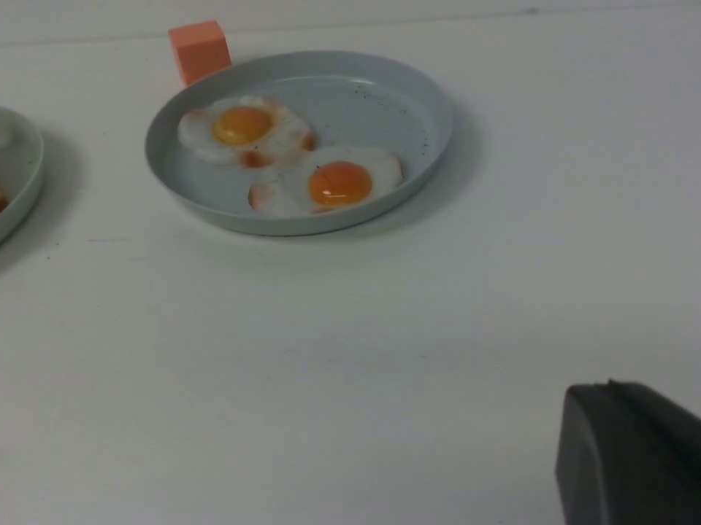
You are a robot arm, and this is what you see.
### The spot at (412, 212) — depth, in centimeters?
36.3cm.

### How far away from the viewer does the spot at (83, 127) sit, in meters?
0.456m.

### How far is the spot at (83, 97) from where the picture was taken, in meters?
0.488m.

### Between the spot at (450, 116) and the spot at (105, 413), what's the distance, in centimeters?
25.5cm.

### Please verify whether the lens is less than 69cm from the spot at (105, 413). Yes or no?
Yes.

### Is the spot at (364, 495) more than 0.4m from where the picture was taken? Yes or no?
No.

